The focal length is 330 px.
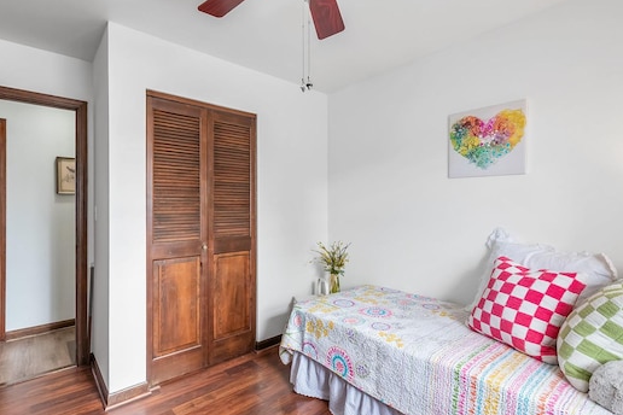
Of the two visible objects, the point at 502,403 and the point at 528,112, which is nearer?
the point at 502,403

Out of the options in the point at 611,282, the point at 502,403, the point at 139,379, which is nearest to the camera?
the point at 502,403

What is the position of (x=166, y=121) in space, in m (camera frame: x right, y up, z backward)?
(-1.05, 0.62, -2.27)

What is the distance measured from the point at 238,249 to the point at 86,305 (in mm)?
1286

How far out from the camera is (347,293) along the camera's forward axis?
2.66 metres

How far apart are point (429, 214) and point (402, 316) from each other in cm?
91

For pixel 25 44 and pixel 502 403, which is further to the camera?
pixel 25 44

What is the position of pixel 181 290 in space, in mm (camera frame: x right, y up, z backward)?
(-972, -616, -2358)

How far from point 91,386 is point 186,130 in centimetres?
194

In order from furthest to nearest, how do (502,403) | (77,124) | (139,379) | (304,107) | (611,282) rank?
(304,107) → (77,124) → (139,379) → (611,282) → (502,403)

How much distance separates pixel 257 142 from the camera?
2.83m

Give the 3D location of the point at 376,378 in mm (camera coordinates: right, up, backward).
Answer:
(339, -919, -1784)

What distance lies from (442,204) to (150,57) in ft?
7.82

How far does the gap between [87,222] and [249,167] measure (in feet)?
4.50

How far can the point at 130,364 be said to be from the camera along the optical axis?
81.0 inches

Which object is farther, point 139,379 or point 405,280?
point 405,280

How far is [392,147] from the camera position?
9.51ft

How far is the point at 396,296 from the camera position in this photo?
2.63 m

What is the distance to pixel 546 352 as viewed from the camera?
1.59 metres

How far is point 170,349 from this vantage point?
228 centimetres

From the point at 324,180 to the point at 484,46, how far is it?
171 centimetres

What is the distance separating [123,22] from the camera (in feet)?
6.59

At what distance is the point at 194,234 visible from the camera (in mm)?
2437
